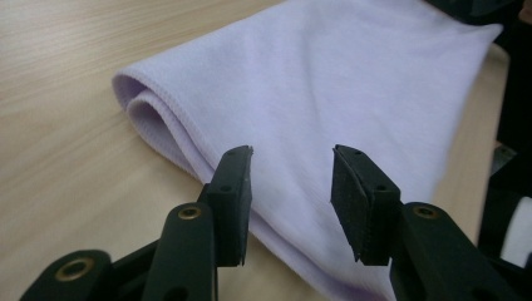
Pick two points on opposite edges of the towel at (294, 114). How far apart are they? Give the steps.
True size ≈ 22.0 cm
Edge pixels: (147, 57), (442, 173)
Size in pixels = sqrt((442 - 147)^2 + (173 - 57)^2) = 317 px
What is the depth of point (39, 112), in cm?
15.1
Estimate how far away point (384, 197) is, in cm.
7.2
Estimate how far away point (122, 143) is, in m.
0.15
